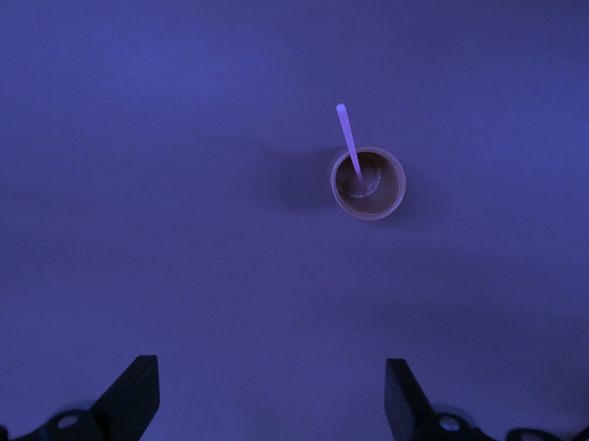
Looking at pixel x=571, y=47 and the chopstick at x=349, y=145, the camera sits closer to the chopstick at x=349, y=145.
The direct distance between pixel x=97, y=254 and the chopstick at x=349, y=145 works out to 42.9 cm.
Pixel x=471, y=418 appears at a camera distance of 60.9 cm.
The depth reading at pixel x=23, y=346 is 63.2 cm.
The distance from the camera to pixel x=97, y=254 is 59.0 cm.
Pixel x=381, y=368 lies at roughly 60.1 cm from the camera.
